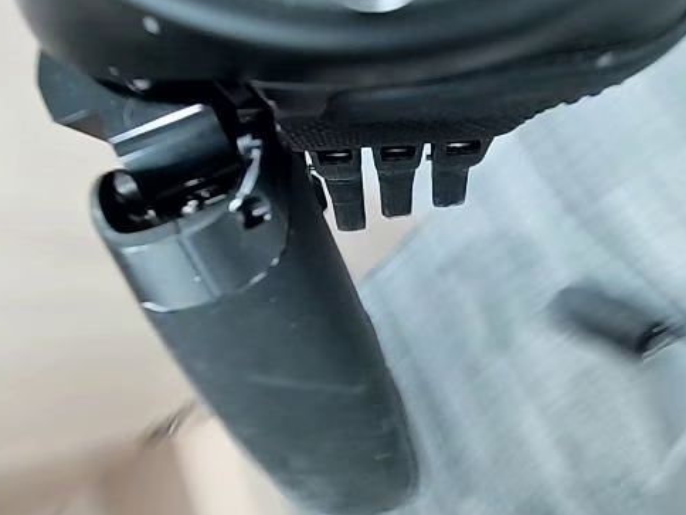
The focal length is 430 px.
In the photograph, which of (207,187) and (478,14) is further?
(207,187)

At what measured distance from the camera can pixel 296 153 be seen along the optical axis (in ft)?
0.234

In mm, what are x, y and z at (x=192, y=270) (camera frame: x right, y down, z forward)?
(-22, 2, 63)

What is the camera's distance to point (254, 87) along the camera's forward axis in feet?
0.183

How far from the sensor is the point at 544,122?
493 millimetres

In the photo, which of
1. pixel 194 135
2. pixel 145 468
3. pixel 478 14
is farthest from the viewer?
pixel 145 468

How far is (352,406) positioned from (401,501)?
0.169 feet

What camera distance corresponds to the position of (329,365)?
0.081m

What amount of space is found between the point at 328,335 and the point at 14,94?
0.170 m

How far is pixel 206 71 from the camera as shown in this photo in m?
0.052

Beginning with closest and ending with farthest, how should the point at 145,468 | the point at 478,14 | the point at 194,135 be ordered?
the point at 478,14
the point at 194,135
the point at 145,468

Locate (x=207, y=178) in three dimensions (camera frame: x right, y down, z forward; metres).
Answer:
(-0.021, -0.012, 0.066)

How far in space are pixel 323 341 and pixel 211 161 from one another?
37 millimetres

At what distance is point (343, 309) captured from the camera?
8.1 centimetres

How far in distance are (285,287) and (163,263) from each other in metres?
0.019

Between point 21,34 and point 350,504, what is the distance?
0.628 ft

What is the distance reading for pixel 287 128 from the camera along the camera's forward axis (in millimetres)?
65

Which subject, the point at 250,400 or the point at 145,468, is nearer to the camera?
the point at 250,400

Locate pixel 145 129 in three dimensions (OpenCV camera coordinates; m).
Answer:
(-0.028, -0.018, 0.061)

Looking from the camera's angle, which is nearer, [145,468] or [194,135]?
[194,135]

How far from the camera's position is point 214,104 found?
62mm

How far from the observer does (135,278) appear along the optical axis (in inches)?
2.47

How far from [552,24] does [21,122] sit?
200 millimetres
